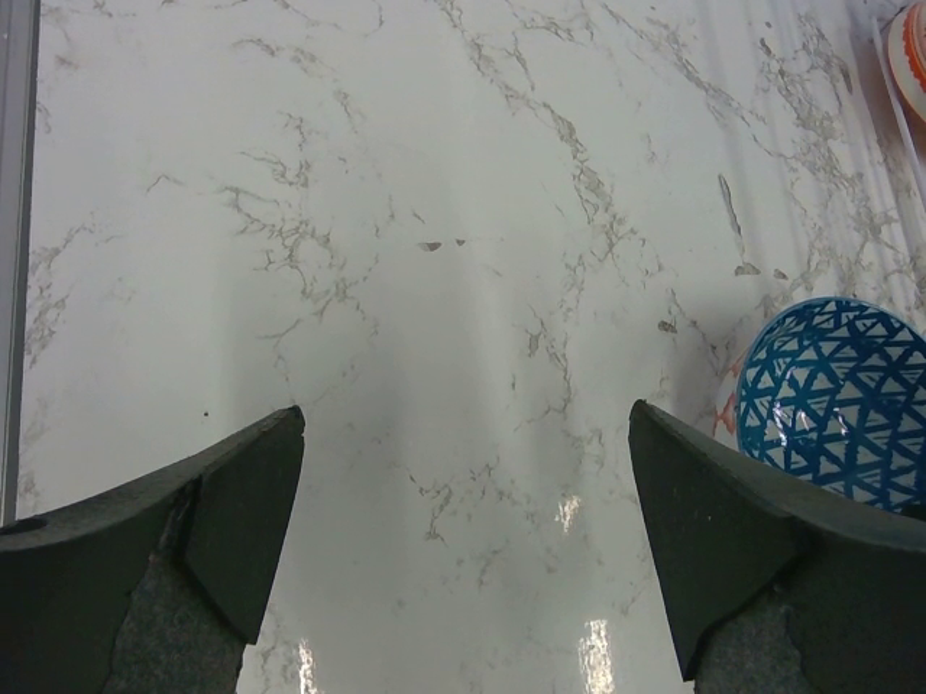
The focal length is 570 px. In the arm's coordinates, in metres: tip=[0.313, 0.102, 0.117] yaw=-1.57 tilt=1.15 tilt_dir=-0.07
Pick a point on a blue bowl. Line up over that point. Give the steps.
Blue bowl: at (831, 391)
Going straight down, the gripper lands at: (429, 453)
Error right in the image ~ 0.199 m
Error up in the image ~ 0.031 m
Image right, in the arm's axes = (cos(yaw), sin(yaw)) = (cos(-1.57), sin(-1.57)) = (0.001, -1.000)
Image up, in the arm's axes = (-sin(yaw), cos(yaw)) = (1.000, 0.001)
Move = error right * image right + error up * image up = 0.199 * (0.001, -1.000) + 0.031 * (1.000, 0.001) = (0.031, -0.199) m
New position = tip + move = (0.313, 0.102) + (0.031, -0.199) = (0.344, -0.097) m
Length of the move = sqrt(0.031**2 + (-0.199)**2) = 0.201 m
Lined up before the move (within 0.02 m)? 0.201 >= 0.02, so no
